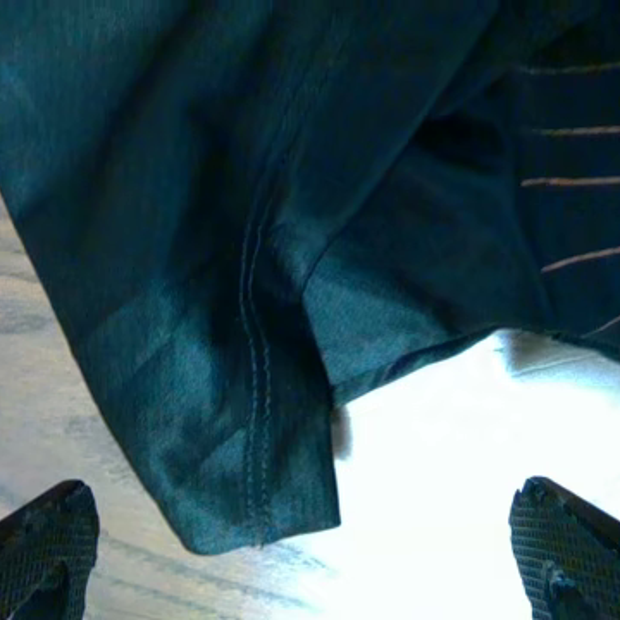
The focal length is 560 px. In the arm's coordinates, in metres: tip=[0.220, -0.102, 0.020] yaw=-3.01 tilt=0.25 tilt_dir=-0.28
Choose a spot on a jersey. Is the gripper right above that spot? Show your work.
Jersey: at (250, 345)
Where the gripper would land: (312, 476)
Error right in the image ≈ -0.011 m
Error up in the image ≈ 0.025 m
Image right, in the arm's axes = (cos(yaw), sin(yaw)) = (cos(-3.01), sin(-3.01)) = (-0.991, -0.131)
Image up, in the arm's axes = (-sin(yaw), cos(yaw)) = (0.131, -0.991)
Move = error right × image right + error up × image up = -0.011 × (-0.991, -0.131) + 0.025 × (0.131, -0.991) = (0.014, -0.023) m
Goal = tip + move = (0.220, -0.102) + (0.014, -0.023) = (0.234, -0.125) m
Length of the move = √(0.014² + (-0.023)²) = 0.027 m
Lined up (within 0.02 m)? 0.027 ≥ 0.02, so no
